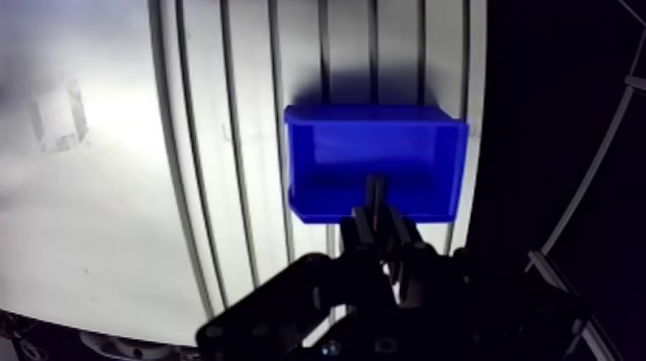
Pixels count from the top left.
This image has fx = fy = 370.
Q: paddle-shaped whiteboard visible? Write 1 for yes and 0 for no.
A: 0
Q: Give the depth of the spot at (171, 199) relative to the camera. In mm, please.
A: 418
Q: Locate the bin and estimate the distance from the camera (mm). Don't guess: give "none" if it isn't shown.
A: (327, 163), 404 mm
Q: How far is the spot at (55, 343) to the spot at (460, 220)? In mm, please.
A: 2931
